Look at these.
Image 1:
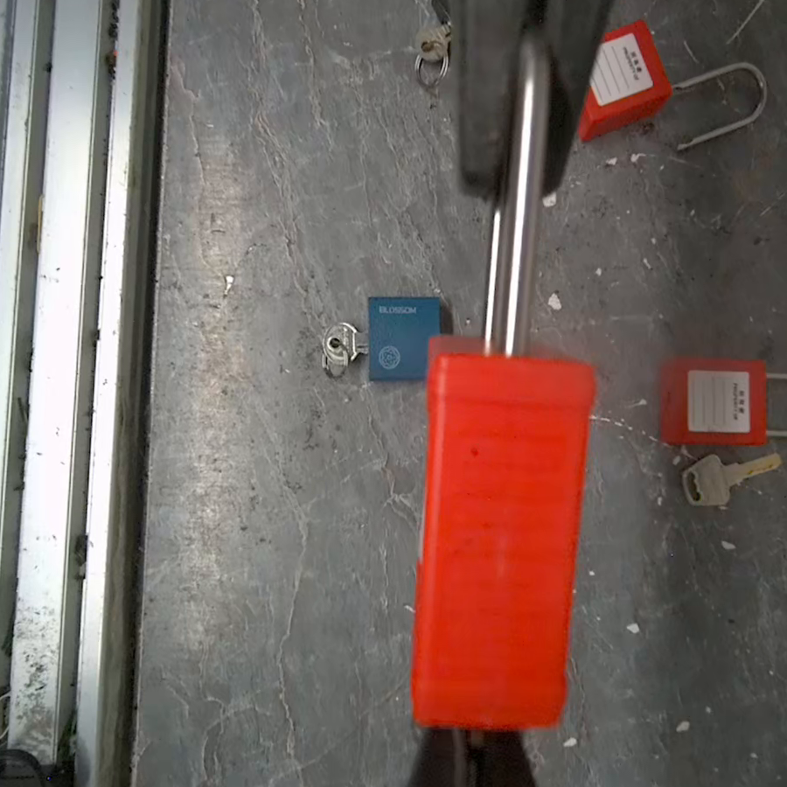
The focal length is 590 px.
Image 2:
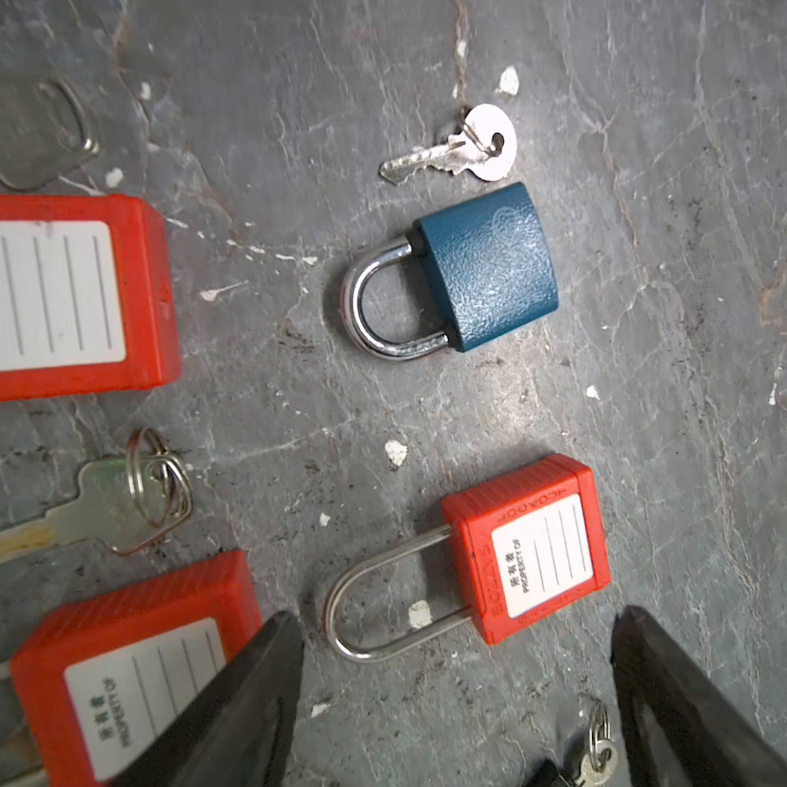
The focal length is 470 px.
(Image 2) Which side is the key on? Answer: Left.
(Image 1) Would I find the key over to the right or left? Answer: Right.
